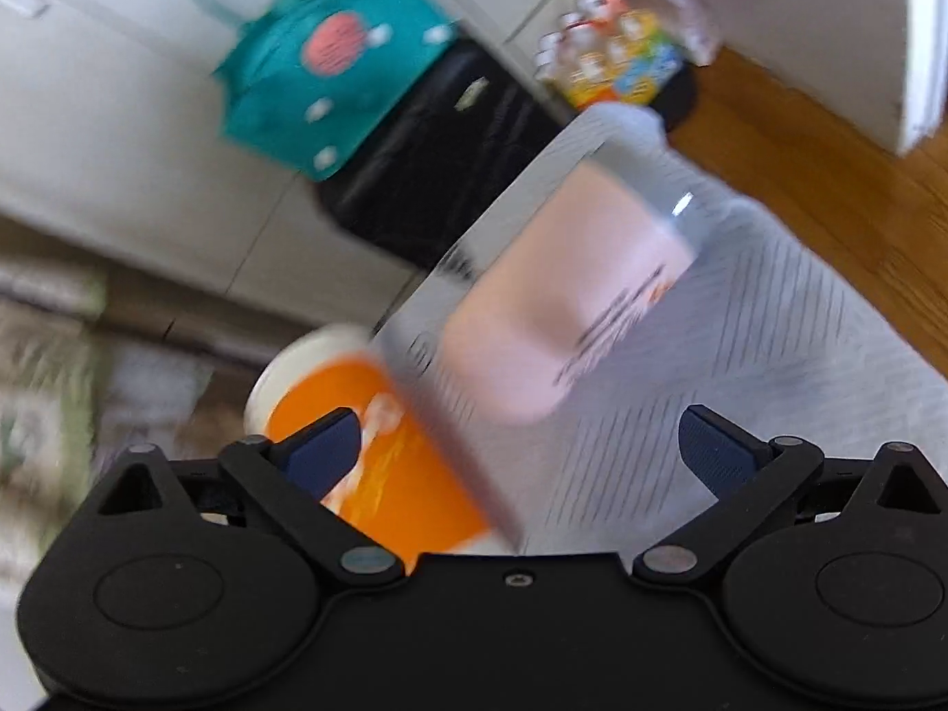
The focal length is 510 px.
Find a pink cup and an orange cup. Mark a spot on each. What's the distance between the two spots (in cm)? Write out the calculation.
Pink cup: at (567, 313), depth ~ 18.3 cm
Orange cup: at (388, 477), depth ~ 19.5 cm
Offset in the image plane ~ 9.7 cm
Depth offset = 19.5 - 18.3 = 1.2 cm
Distance = sqrt(offset in the image plane**2 + depth offset**2) = sqrt(9.7**2 + 1.2**2) = 9.8 cm
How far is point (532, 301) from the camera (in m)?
0.185
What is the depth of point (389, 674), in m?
0.040
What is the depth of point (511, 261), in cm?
19.1
